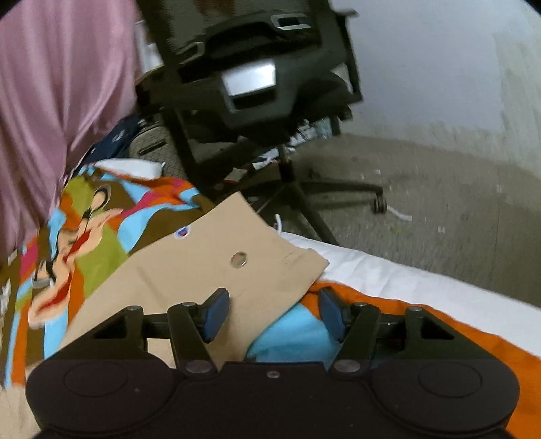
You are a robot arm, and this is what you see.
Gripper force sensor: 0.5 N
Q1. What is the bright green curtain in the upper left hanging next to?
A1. The curtain is pink, not green; it hangs near the bed.

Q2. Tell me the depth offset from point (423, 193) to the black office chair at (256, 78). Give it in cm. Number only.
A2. -55.0

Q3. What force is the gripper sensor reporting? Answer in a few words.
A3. 0.5 N

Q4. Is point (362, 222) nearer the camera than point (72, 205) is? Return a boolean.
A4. false

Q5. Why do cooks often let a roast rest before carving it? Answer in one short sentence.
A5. Resting helps the meat keep its juices when it is cut.

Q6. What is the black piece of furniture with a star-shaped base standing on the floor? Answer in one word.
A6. Chair

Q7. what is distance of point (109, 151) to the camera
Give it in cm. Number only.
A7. 75.7

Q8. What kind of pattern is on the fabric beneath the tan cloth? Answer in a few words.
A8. Irregular multicoloured patches

